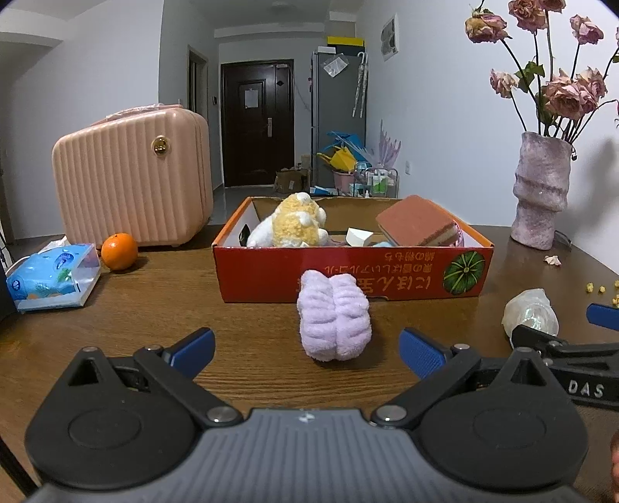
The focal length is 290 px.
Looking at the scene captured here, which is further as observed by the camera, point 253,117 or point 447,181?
point 253,117

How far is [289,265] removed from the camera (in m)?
0.31

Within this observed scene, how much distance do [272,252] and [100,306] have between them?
0.25 meters

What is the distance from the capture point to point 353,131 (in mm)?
2827

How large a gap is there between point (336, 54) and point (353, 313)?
310.5 cm

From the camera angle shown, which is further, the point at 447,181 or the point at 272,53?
the point at 272,53

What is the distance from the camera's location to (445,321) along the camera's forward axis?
29.3cm

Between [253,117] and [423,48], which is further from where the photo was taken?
[253,117]

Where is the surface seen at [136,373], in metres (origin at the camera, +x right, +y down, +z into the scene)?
(-0.059, 0.039, 0.081)

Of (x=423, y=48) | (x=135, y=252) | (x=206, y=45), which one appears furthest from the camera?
(x=206, y=45)

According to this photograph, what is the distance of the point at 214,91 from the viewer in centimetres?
375.8

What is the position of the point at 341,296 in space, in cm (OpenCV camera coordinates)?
(2.8, 3.2, 24.6)

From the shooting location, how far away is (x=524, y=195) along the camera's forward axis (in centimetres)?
47.3

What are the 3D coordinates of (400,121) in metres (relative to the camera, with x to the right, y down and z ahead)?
(0.668, -0.993, 1.847)

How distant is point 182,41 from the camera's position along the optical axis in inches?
91.73

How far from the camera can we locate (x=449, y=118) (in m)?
1.19

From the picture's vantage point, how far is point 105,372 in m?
0.07

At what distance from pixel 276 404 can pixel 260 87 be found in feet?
16.04

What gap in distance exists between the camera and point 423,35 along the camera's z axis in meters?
1.22

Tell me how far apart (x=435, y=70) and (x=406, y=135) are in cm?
57.7

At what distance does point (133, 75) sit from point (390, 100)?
236.7 centimetres

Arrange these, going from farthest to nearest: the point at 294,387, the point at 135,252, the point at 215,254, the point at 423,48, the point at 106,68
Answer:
the point at 106,68
the point at 423,48
the point at 135,252
the point at 215,254
the point at 294,387

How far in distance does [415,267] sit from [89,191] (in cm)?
53.5
